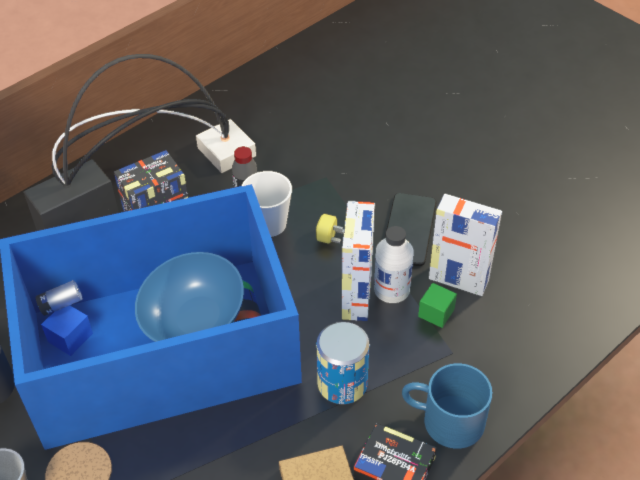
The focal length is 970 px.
Operator: Estimate the distance that separates the spot at pixel (138,264) and the mug at (455,398). Round it. Say it as you would aloud.
Robot: Fifty-three centimetres.
Operator: Is the mug at (455,398) in excess of 110 centimetres from the lens? Write 1 for yes and 0 for no.
Robot: 1
Operator: distance camera the cube at (437,305)
Round it. Say it as you would aloud.
Robot: One hundred forty-nine centimetres.
Operator: How much distance separates the camera from the bottle at (393,266)? Round it. Say it as you would aloud.
Robot: One hundred forty-eight centimetres.
Operator: Along the viewing direction, how far away is the spot at pixel (151,295)? Round it. Say it as you would aloud.
Robot: One hundred forty-six centimetres.
Operator: Judging from the image, how far is the bottle at (393,266) from the spot at pixel (112,315)? Round it. Say it as you would aloud.
Robot: Forty-five centimetres.
Operator: What's the camera depth reading for the spot at pixel (38,330)? Round it. Say it as you would aloud.
Robot: One hundred fifty-one centimetres.
Operator: How much distance separates the camera from the can at (342,362)? Round it. Say it as you would aloud.
Robot: One hundred thirty-four centimetres.
